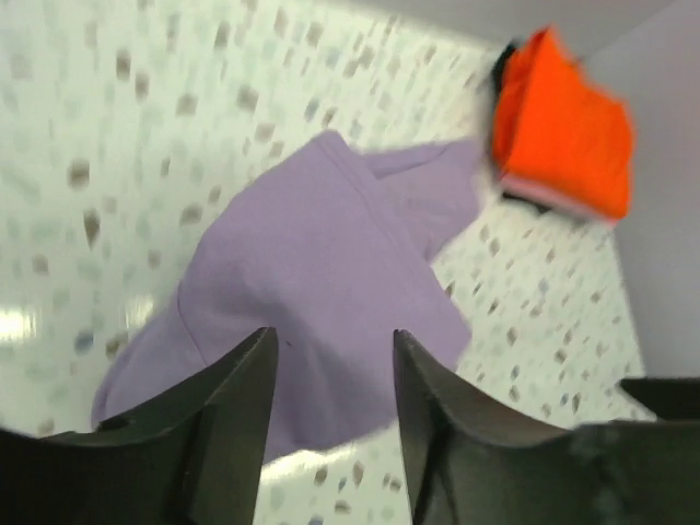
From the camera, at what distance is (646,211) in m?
0.71

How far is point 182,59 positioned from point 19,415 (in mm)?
354

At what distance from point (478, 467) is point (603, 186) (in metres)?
0.67

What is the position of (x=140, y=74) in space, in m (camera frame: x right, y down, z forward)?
(-0.212, -0.187, 0.413)

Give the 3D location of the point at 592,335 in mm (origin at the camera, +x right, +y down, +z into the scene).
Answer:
(371, 109, 667)

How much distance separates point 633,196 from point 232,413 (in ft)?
2.72

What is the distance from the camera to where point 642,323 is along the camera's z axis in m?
0.73

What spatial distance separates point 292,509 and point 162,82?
1.407 feet

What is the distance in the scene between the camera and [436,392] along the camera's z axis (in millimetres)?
89

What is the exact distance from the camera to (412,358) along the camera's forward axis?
11.1cm

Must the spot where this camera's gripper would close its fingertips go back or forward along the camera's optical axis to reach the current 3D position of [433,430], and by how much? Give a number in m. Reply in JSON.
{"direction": "back", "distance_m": 0.072}

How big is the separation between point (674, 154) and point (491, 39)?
1.135 ft

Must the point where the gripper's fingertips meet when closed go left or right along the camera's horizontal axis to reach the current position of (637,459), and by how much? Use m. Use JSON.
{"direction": "right", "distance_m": 0.030}

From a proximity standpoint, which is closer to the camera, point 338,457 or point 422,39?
point 338,457

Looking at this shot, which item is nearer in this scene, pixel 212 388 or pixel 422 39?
pixel 212 388

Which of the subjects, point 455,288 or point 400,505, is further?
point 455,288

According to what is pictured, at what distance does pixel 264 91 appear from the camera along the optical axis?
0.48 meters

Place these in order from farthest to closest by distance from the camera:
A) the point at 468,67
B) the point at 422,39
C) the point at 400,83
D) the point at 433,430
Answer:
the point at 468,67 → the point at 422,39 → the point at 400,83 → the point at 433,430

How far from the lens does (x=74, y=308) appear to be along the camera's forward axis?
1.120 ft

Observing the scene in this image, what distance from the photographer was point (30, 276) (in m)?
0.33

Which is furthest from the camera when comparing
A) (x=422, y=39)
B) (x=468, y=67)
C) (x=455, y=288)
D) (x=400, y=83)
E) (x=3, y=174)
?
(x=468, y=67)

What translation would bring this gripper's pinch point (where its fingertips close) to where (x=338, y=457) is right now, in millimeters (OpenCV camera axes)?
(-10, 165, 271)

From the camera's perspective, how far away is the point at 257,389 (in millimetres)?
115

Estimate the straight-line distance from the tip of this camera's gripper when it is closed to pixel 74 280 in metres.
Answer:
0.30

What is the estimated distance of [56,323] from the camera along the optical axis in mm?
333

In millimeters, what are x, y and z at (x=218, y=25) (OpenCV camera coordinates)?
(-154, -267, 469)

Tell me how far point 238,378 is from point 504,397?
0.52 metres
